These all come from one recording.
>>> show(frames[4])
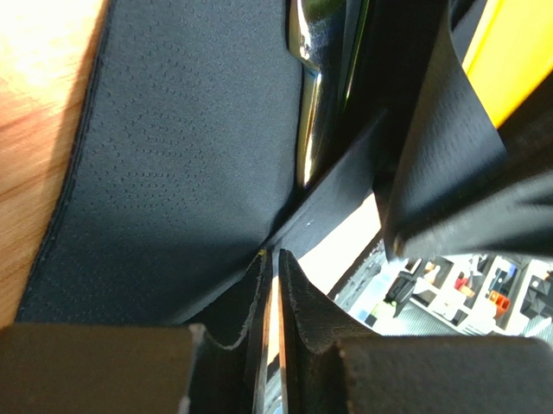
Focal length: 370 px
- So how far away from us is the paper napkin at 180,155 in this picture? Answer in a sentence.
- Looking through the camera, the paper napkin at 180,155 is about 8.1 cm away.
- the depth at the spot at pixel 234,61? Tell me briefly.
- The depth of the spot at pixel 234,61 is 8.0 cm.
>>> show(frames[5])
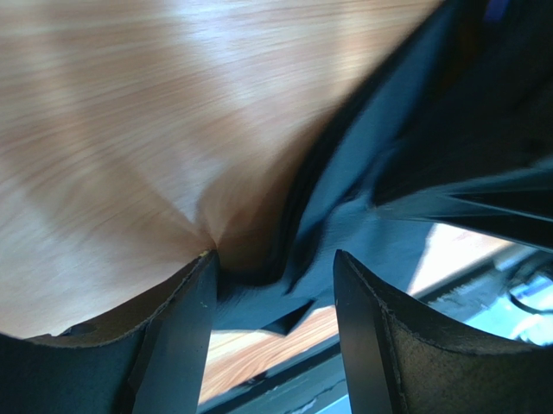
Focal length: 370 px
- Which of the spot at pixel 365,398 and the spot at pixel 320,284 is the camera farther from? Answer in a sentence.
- In terms of distance to the camera, between the spot at pixel 365,398 and the spot at pixel 320,284 the larger belongs to the spot at pixel 320,284.
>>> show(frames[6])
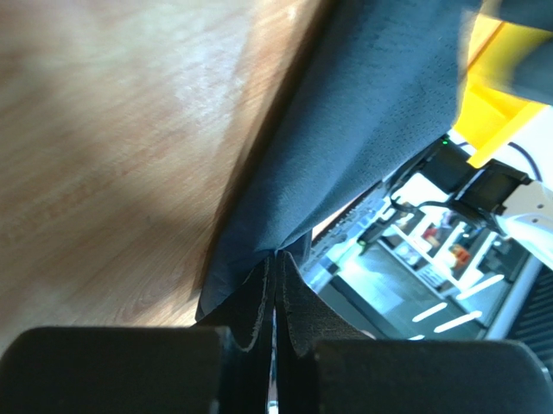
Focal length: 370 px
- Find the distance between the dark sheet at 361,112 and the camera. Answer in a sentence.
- The camera sees the dark sheet at 361,112 at a depth of 9.4 cm.
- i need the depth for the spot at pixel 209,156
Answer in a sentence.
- The camera is separated from the spot at pixel 209,156 by 7.8 cm.
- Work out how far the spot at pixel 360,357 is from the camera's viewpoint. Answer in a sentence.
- The camera sees the spot at pixel 360,357 at a depth of 3.2 cm.
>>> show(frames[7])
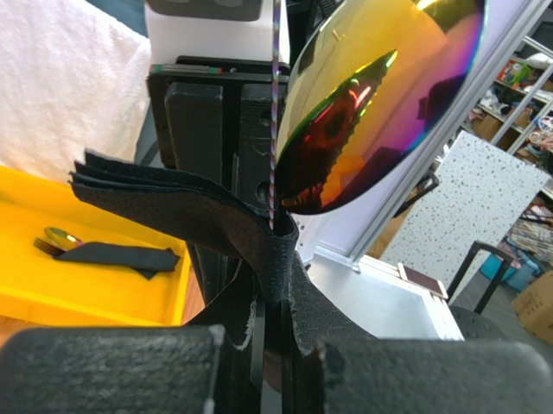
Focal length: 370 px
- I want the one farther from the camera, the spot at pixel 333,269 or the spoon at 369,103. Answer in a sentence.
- Comparing the spot at pixel 333,269 with the spoon at 369,103, the object at greater depth is the spot at pixel 333,269.
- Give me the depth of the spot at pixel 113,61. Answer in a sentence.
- Measured from the camera, the spot at pixel 113,61 is 50.5 cm away.
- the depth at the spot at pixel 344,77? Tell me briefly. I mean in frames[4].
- The spot at pixel 344,77 sits 11.7 cm from the camera.
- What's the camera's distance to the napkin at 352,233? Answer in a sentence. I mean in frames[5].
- The estimated depth of the napkin at 352,233 from the camera is 18.1 cm.
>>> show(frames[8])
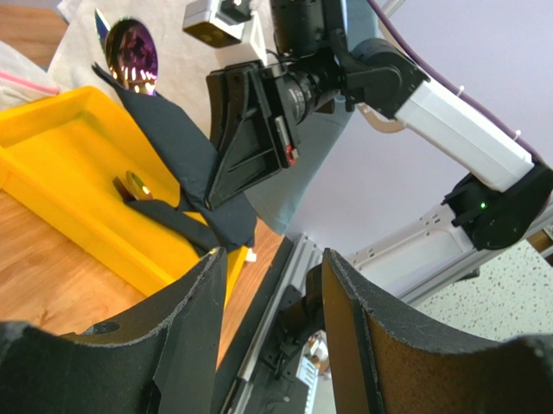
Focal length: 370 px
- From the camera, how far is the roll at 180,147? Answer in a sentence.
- In camera coordinates, the roll at 180,147 has a depth of 29.6 cm.
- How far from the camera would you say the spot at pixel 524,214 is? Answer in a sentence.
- The estimated depth of the spot at pixel 524,214 from the camera is 45.8 cm.
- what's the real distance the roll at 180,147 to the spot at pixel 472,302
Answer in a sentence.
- The estimated distance from the spot at pixel 472,302 to the roll at 180,147 is 248.4 cm.
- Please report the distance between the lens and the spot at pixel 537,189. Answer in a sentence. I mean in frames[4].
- The distance from the camera to the spot at pixel 537,189 is 10.4 cm.
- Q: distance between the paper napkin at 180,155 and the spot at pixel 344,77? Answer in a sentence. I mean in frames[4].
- A string stretched from the paper napkin at 180,155 to the spot at pixel 344,77 would measure 6.3 cm.
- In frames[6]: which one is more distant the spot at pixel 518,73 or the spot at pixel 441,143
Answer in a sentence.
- Between the spot at pixel 518,73 and the spot at pixel 441,143, the one lying at greater depth is the spot at pixel 441,143.
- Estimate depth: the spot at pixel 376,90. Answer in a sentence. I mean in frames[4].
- From the lens, the spot at pixel 376,90 is about 13.2 cm away.
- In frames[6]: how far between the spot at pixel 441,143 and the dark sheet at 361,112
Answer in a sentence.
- The real-world distance between the spot at pixel 441,143 and the dark sheet at 361,112 is approximately 47.0 cm.
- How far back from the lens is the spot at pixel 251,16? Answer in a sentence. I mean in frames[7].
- From the lens, the spot at pixel 251,16 is about 14.8 cm away.
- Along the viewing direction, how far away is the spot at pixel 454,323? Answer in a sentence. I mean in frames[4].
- In camera coordinates, the spot at pixel 454,323 has a depth of 393.4 cm.
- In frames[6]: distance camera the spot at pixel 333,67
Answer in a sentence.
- Along the camera's viewing axis, the spot at pixel 333,67 is 7.9 cm out.
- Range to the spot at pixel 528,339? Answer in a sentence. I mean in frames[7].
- Looking through the camera, the spot at pixel 528,339 is about 281.9 cm away.
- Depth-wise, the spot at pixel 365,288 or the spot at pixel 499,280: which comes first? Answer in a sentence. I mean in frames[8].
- Of the spot at pixel 365,288 and the spot at pixel 499,280, the camera is closer to the spot at pixel 365,288.
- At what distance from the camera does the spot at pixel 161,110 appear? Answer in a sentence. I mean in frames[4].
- The estimated depth of the spot at pixel 161,110 from the camera is 7.0 cm.
